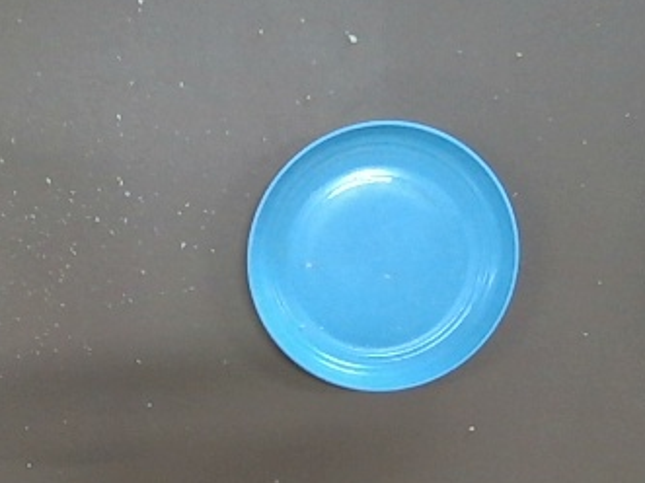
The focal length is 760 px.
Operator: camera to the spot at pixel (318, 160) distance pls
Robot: The depth is 22.1 in.
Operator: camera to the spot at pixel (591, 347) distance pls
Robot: The depth is 24.2 in.
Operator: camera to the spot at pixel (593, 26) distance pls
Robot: The depth is 23.5 in.
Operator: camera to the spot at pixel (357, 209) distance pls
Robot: The depth is 22.6 in.
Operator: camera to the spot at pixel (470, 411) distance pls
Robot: The depth is 23.8 in.
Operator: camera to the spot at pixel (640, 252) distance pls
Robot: The depth is 24.2 in.
